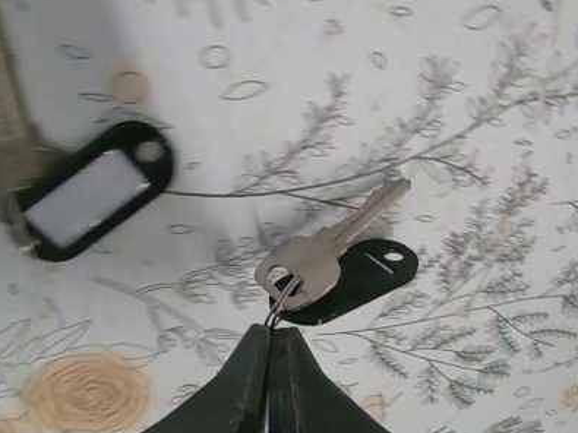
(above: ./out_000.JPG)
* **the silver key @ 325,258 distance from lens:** 16.1 cm
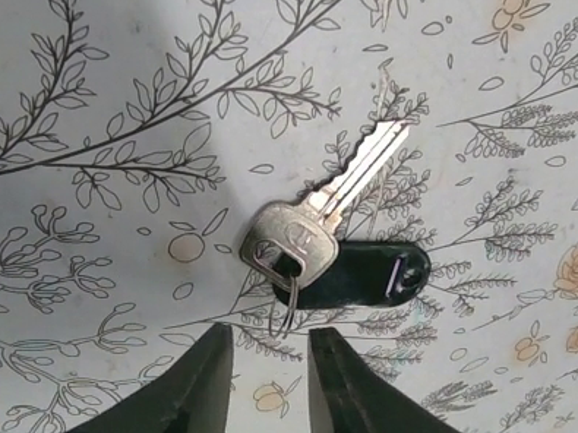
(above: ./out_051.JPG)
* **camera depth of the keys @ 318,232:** 15.0 cm
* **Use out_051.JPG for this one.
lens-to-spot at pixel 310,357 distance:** 16.8 cm
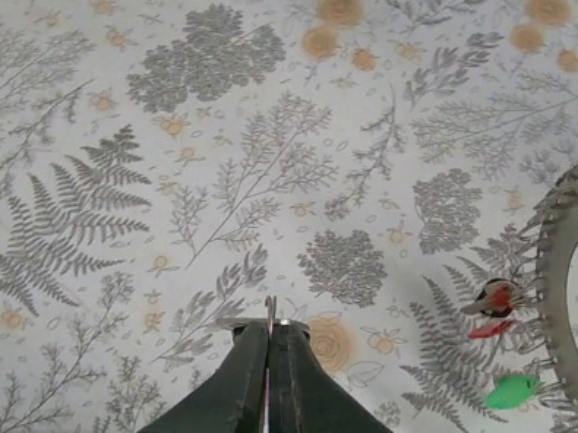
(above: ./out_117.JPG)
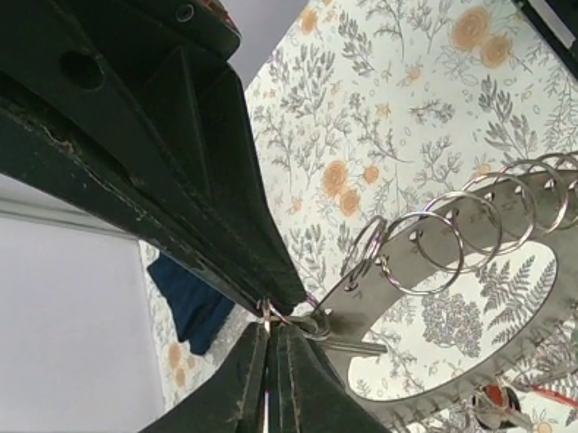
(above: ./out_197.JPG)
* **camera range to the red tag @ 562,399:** 39.1 cm
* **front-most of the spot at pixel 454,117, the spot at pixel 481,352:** The spot at pixel 481,352
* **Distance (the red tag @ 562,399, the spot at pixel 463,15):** 34.9 cm
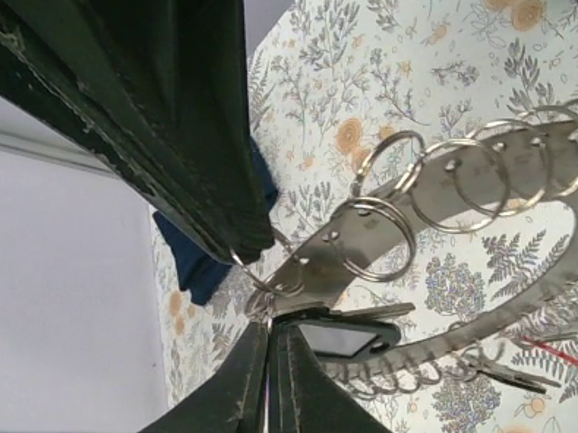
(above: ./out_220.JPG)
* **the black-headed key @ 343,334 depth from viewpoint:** 16.2 cm
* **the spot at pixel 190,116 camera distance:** 14.0 cm
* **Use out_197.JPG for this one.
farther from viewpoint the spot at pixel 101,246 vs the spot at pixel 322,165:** The spot at pixel 101,246
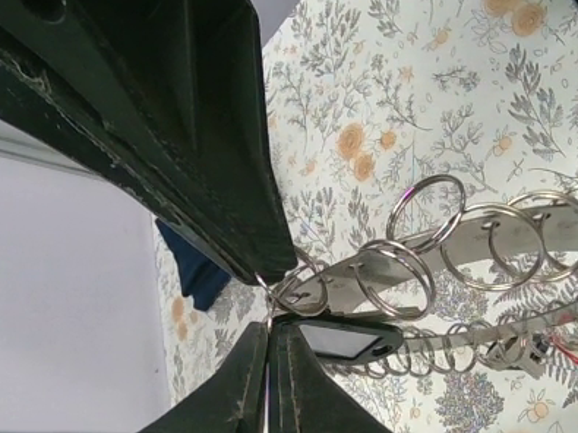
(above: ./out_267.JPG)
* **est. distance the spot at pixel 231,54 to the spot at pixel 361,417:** 11.2 cm
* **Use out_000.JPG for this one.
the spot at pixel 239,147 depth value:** 15.5 cm
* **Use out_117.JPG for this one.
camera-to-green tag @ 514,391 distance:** 37.6 cm
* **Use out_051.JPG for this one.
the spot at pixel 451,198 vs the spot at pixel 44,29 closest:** The spot at pixel 44,29
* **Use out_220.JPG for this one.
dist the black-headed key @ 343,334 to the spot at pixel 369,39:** 52.5 cm
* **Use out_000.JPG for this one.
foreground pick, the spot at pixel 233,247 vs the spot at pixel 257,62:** The spot at pixel 257,62
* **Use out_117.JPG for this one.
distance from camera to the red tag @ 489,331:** 39.1 cm
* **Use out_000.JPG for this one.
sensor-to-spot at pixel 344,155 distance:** 16.5 cm
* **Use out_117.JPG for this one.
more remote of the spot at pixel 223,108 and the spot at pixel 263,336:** The spot at pixel 223,108
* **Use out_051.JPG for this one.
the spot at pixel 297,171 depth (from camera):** 14.2 cm
